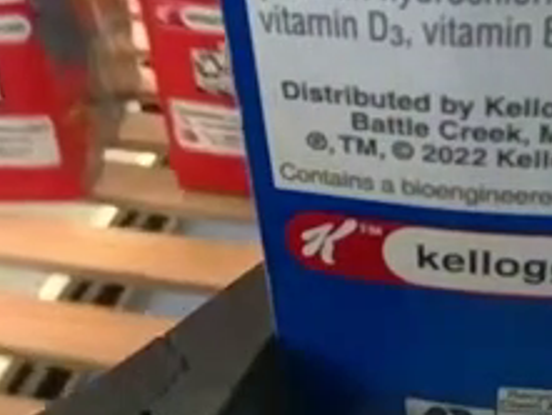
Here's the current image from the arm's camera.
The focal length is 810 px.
In camera coordinates, point (193, 33) has a depth of 19 cm.
For point (106, 243) versus point (350, 141), the deeper object is point (106, 243).
The depth of point (280, 98) is 6 cm.
Point (435, 361) lies at roughly 7 cm from the camera.
The camera sees point (91, 123) at a depth of 22 cm.
Seen from the camera, point (183, 171) lies at a depth of 22 cm.
